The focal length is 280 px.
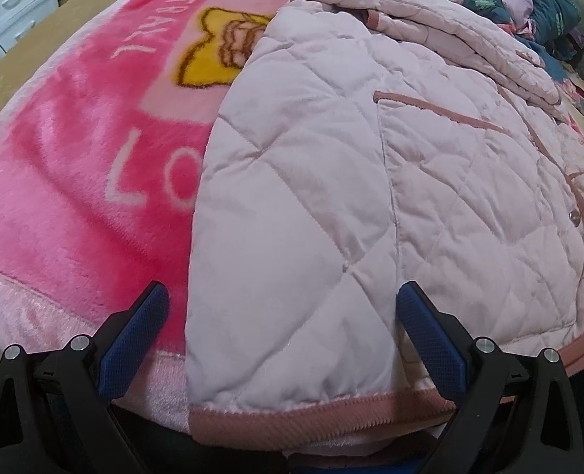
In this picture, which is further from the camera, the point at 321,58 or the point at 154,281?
the point at 321,58

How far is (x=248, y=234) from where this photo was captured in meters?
0.102

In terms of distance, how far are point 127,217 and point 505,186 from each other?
22.4cm

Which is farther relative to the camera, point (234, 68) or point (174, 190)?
point (234, 68)

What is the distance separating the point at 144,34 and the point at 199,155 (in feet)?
0.622

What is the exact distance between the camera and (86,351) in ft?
0.196

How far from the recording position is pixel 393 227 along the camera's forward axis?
123 millimetres

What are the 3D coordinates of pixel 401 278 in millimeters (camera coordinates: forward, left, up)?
(115, -48, -19)

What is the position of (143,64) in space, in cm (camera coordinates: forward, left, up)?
(17.9, 12.6, 14.4)

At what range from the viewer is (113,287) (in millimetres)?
106

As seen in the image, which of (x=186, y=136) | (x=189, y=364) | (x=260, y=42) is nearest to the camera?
(x=189, y=364)

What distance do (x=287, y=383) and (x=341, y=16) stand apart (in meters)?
0.316

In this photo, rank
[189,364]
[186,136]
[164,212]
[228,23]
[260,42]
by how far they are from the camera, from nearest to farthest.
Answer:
[189,364] → [164,212] → [186,136] → [260,42] → [228,23]

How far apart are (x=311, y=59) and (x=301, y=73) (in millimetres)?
23

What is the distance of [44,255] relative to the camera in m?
0.100

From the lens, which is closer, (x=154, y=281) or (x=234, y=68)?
(x=154, y=281)

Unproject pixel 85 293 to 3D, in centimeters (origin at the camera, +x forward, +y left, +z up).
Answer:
(10.0, 9.3, -2.8)

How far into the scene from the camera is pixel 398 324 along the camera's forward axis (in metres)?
0.108

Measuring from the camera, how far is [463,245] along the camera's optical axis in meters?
0.122

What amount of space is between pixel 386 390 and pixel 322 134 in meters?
0.125

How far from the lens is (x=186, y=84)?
17.9 centimetres

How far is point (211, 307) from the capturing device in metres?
0.082

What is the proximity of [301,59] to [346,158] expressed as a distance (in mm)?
95
